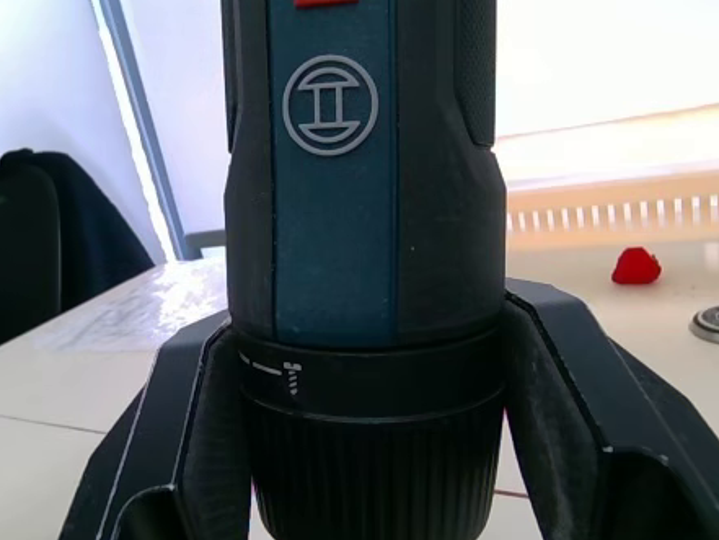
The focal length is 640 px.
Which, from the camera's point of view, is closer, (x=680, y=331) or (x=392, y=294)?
(x=392, y=294)

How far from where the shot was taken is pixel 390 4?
0.07 meters

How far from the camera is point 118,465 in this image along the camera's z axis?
63mm

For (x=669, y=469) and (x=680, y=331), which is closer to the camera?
(x=669, y=469)

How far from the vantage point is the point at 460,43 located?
75mm

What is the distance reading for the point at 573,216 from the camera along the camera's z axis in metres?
0.51

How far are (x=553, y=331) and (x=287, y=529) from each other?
0.04 m

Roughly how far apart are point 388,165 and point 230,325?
31 millimetres

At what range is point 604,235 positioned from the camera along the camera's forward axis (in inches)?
19.58

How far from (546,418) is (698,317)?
15.07 inches

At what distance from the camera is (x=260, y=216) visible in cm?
7.8

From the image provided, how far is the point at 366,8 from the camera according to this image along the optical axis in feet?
0.24

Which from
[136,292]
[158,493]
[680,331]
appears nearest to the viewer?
[158,493]

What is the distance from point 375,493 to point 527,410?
22 millimetres

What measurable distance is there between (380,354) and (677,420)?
3.1 cm

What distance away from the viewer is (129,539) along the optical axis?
58mm

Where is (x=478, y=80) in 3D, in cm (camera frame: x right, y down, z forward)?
(1.4, -2.2, 7.7)

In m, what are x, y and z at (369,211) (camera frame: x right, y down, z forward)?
(0.001, -0.007, 0.075)

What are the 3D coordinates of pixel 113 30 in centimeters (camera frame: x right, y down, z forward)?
(-37.7, -36.7, 95.1)

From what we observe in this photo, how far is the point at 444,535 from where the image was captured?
8.7 cm

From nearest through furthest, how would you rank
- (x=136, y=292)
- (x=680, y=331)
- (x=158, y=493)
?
1. (x=158, y=493)
2. (x=680, y=331)
3. (x=136, y=292)

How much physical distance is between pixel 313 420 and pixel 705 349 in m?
0.36

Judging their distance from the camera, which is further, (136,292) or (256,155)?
(136,292)
